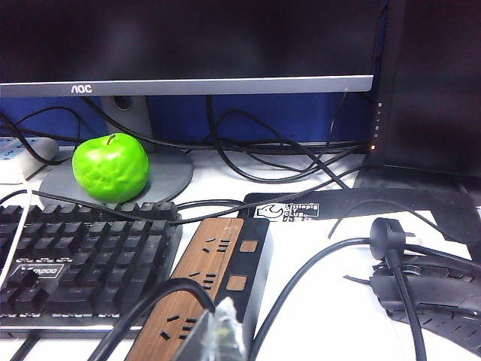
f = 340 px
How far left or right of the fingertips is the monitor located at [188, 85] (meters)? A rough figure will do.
left by 0.06 m
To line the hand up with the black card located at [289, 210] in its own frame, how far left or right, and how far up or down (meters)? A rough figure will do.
right by 0.06 m / down by 0.15 m
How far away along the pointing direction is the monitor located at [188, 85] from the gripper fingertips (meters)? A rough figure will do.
0.30 m
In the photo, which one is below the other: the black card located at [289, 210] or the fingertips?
the fingertips
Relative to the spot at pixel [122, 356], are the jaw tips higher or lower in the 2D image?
higher
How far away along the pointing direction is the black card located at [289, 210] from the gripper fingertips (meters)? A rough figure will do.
0.26 m
